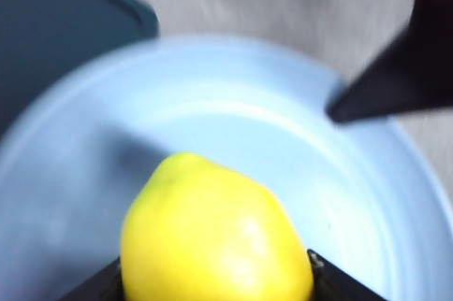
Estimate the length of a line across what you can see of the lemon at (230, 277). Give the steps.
Actual size ≈ 4.9 cm
Edges: (122, 277), (313, 277)
Apparent size = 313 − 122 = 191 px
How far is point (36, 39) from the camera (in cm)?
30.9
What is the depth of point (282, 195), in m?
0.28
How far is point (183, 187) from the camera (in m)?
0.11
